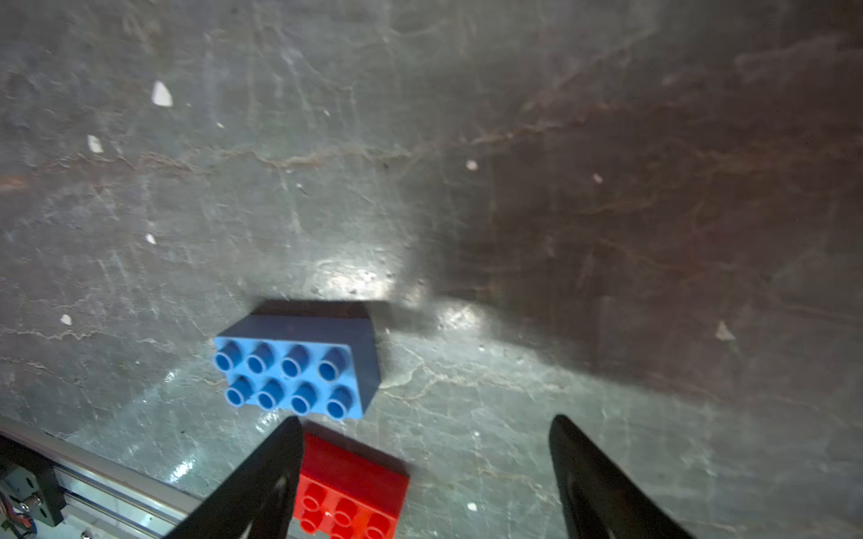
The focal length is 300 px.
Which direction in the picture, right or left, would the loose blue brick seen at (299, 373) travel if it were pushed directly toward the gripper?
right

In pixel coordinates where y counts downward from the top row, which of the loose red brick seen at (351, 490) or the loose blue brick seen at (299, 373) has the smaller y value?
the loose blue brick

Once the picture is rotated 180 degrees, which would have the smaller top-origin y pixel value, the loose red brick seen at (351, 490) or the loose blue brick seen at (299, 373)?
the loose red brick

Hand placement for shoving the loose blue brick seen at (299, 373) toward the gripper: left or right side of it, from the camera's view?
left

